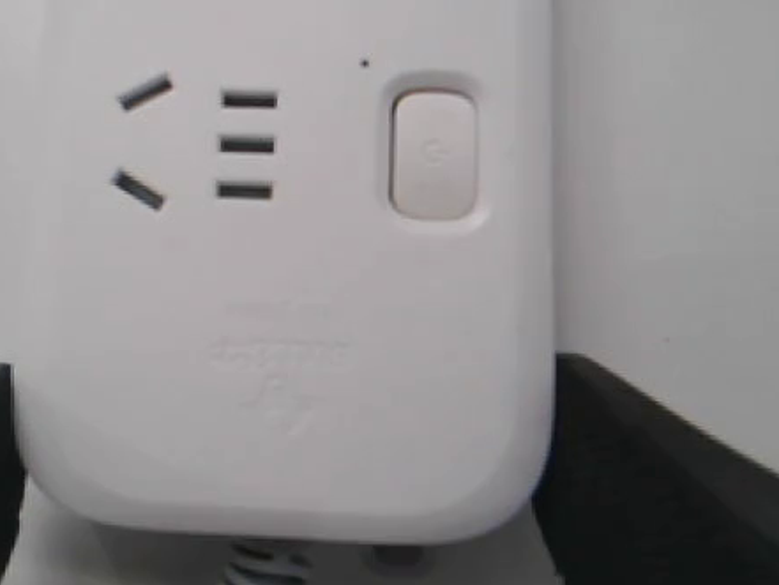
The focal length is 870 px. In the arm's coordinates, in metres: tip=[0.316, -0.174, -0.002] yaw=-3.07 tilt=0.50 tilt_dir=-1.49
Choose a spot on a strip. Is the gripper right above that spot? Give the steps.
Strip: pixel (294, 283)
Where the gripper would land: (282, 457)
Gap right in the picture ≈ 0.002 m
Gap up in the picture ≈ 0.023 m
Picture right, in the arm's axes = (cos(yaw), sin(yaw)) = (cos(-3.07), sin(-3.07)) = (-0.997, -0.072)
Picture up, in the arm's axes = (-sin(yaw), cos(yaw)) = (0.072, -0.997)
Move = gap right * picture right + gap up * picture up = 0.002 * (-0.997, -0.072) + 0.023 * (0.072, -0.997) = (0.000, -0.023) m
Goal = tip + move = (0.316, -0.174) + (0.000, -0.023) = (0.316, -0.197) m
Distance to move = sqrt(0.000^2 + (-0.023)^2) = 0.023 m
Lined up (within 0.02 m)? 0.023 >= 0.02, so no
